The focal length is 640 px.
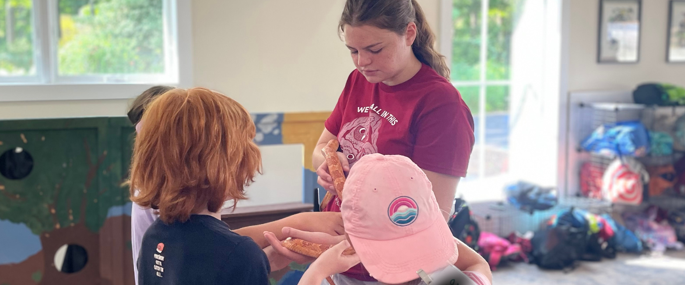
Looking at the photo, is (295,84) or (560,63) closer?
(295,84)

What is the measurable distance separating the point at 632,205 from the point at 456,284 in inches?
175

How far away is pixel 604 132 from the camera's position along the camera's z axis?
15.2 ft

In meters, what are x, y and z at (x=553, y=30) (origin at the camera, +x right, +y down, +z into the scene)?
(1.51, -0.80, 4.65)

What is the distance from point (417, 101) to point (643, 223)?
4082 mm

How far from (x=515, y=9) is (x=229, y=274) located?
4.14 meters

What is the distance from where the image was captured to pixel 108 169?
251 cm

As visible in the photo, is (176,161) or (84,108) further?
(84,108)

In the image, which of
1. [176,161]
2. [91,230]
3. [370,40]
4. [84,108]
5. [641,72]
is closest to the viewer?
[176,161]

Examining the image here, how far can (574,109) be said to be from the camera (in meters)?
4.77

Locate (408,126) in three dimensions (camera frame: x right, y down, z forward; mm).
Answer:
(136, -33, 1325)

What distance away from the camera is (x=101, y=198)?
2491mm

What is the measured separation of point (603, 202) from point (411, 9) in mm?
3816

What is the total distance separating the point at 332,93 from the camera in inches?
154

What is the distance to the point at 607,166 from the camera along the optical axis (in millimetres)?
4740

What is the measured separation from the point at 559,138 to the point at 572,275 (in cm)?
112

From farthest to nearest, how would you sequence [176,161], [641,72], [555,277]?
[641,72]
[555,277]
[176,161]

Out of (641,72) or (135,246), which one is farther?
(641,72)

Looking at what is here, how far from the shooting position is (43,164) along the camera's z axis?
2440mm

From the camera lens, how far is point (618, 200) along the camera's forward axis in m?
4.53

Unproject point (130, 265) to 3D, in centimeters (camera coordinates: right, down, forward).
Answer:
(-85, 49, 251)

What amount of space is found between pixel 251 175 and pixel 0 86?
2602 mm

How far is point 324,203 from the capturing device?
1487 mm
